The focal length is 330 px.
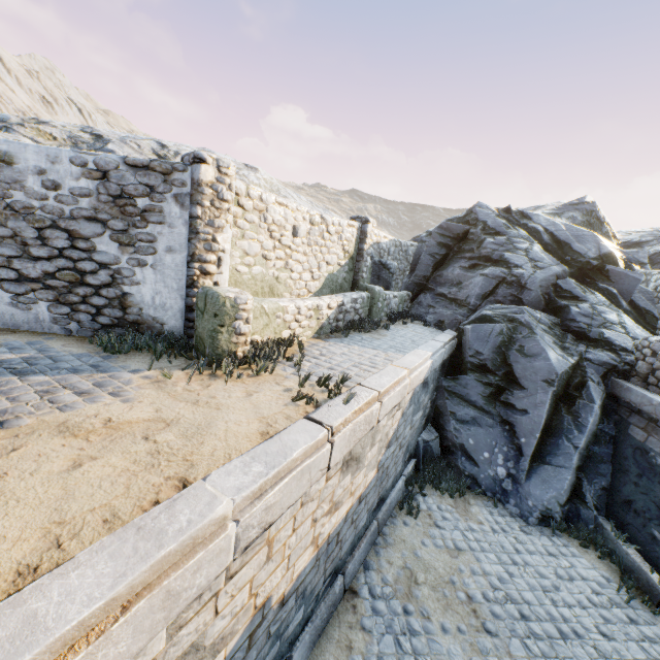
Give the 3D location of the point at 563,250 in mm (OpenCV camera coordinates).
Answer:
(7758, -2655, 10961)

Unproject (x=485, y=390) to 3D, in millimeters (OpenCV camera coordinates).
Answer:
(4229, 1644, 8992)

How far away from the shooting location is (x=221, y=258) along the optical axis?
18.7 feet

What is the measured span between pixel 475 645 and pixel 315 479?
13.6ft

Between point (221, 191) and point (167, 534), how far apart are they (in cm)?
493

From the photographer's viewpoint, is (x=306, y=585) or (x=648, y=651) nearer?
(x=306, y=585)

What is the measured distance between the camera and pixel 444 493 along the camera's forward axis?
8.01m

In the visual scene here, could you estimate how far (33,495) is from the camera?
238 centimetres

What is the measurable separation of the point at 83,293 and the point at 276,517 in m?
4.99

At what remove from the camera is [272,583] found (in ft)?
10.9

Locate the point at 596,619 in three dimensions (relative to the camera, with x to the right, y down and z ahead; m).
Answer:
(4.49, 4.87, 5.56)

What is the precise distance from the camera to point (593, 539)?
23.5 feet

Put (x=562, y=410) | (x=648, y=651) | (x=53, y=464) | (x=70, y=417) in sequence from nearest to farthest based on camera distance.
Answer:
(x=53, y=464), (x=70, y=417), (x=648, y=651), (x=562, y=410)

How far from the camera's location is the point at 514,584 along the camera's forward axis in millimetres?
5969

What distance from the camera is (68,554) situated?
201 centimetres

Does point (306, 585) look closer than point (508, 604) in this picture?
Yes

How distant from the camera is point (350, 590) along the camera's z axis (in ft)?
17.8

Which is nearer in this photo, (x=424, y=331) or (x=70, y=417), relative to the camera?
(x=70, y=417)

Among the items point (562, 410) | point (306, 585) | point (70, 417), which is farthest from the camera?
point (562, 410)

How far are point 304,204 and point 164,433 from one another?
18.7m

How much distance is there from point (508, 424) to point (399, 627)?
5513mm

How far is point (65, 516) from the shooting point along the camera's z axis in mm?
2256

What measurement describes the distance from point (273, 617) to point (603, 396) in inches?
348
